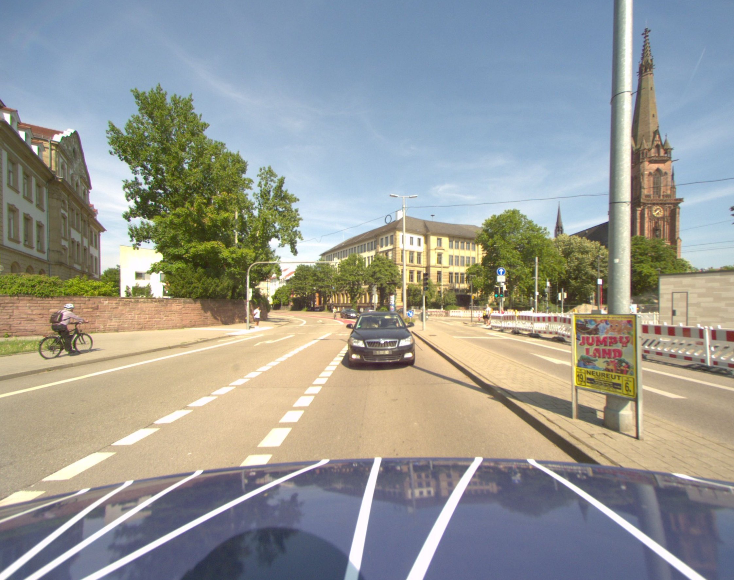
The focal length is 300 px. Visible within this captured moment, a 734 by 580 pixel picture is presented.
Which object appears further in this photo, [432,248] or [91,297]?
[432,248]

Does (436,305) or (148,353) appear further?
(436,305)

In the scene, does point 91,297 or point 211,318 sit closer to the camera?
point 91,297

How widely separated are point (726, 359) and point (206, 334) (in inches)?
974

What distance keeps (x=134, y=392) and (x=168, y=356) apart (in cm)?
576

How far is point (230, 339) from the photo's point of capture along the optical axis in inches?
685

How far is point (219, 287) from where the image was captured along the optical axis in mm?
25019

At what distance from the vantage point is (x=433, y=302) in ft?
206

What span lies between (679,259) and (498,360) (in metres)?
96.1

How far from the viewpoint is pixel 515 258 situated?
53.4 m

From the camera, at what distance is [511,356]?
930cm

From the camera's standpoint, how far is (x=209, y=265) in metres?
26.1

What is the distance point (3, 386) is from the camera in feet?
24.1

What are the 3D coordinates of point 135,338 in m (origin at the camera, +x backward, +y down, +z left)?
(-16.73, 2.70, 12.64)

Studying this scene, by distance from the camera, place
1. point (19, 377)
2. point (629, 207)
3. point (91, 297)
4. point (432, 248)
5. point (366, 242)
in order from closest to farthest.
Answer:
point (629, 207) < point (19, 377) < point (91, 297) < point (432, 248) < point (366, 242)

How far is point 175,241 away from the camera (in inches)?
1000

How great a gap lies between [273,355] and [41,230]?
1478 inches

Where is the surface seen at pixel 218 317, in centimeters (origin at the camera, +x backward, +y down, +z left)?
(-2640, 249, 1285)

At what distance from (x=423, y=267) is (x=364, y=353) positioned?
67.9 meters

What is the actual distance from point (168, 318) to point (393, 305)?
43.3 metres

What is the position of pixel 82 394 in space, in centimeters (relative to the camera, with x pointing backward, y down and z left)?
(-644, 223, 601)

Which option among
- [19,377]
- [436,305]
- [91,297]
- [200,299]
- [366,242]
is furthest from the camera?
[366,242]

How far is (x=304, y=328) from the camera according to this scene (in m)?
25.3
